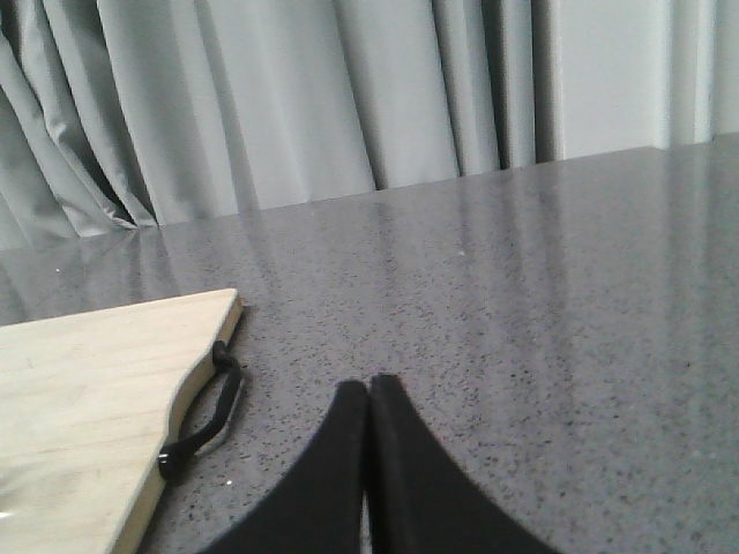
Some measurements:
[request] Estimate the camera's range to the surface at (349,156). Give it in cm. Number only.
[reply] 72.2
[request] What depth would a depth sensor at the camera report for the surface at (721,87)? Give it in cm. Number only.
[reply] 67.7
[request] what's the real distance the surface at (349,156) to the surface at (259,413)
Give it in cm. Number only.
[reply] 47.5
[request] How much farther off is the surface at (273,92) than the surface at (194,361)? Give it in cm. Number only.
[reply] 37.3
